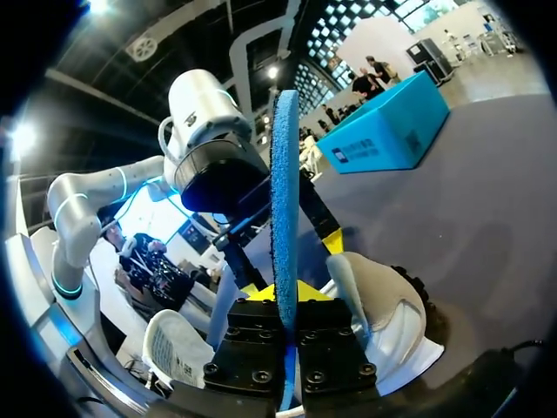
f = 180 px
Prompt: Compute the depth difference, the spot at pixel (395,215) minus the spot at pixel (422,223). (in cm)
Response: Around 5.9 centimetres deeper.

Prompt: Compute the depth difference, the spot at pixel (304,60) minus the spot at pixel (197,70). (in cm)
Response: Around 518.4 centimetres deeper.

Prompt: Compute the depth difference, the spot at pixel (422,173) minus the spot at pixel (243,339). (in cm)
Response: Around 20.7 centimetres deeper.

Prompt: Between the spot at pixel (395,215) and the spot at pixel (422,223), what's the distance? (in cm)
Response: Close to 6.0 centimetres.

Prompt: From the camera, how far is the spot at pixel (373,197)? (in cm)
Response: Estimated at 35.4 centimetres.

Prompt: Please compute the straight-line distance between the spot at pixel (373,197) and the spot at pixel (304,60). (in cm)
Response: The distance is about 794.2 centimetres.

